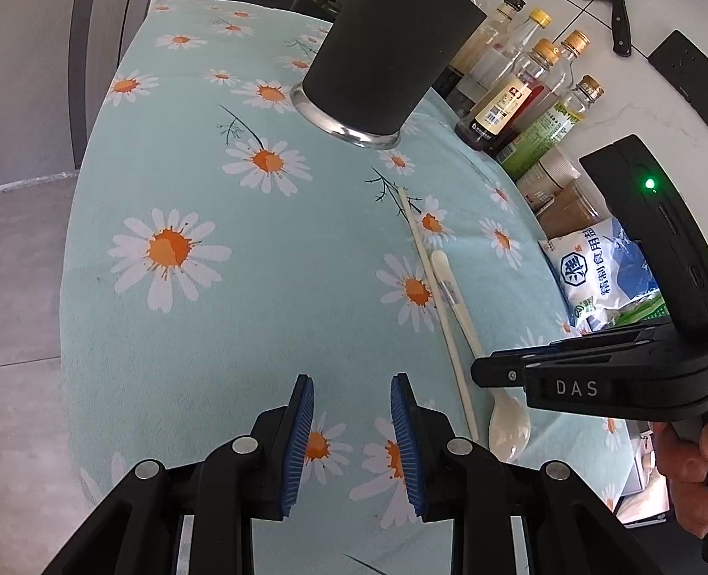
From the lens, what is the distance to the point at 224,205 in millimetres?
174

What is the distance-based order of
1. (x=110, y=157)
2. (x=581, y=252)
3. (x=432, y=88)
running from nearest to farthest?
(x=110, y=157), (x=581, y=252), (x=432, y=88)

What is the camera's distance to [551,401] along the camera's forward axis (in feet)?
0.328

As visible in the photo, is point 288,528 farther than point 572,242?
No

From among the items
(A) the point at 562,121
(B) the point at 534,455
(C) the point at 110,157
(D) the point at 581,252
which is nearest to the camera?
(C) the point at 110,157

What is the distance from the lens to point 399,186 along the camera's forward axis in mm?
264

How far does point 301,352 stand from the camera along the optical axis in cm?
15.2

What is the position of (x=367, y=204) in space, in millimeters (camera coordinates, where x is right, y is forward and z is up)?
(10, 232, 60)

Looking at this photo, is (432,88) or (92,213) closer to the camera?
(92,213)

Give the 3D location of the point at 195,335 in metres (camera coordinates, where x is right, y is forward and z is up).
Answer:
(-0.069, 0.132, -0.020)

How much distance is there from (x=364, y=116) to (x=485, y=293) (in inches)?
7.06

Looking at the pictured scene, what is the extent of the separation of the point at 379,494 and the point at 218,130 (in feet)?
0.809

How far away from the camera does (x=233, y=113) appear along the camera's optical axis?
22.1 centimetres

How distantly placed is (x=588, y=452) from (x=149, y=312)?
349mm

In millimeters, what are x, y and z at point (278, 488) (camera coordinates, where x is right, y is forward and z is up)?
(-18, 66, -47)

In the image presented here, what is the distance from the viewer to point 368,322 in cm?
17.9

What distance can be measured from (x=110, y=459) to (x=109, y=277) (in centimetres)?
8.1

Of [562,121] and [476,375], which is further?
[562,121]

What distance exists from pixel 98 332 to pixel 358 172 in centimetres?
20.9

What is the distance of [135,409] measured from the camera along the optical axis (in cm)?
10.3

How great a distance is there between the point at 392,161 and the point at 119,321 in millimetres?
251

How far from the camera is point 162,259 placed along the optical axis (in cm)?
14.1

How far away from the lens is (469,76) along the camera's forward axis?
42.8 centimetres
